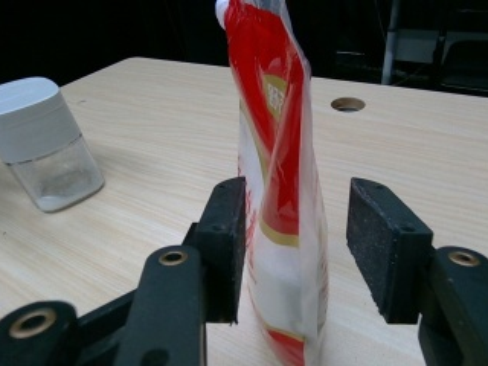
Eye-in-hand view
How far away does the white container at 19,112 sit from the point where this was shot? Report lengths in cm. ~28.8 cm
How far away does the bag at 278,276 sit from the point where this was shot? Report lengths in cm. ~12.7 cm
Roughly how long would you say the white container at 19,112 is? Report lengths in cm. ~13.6 cm
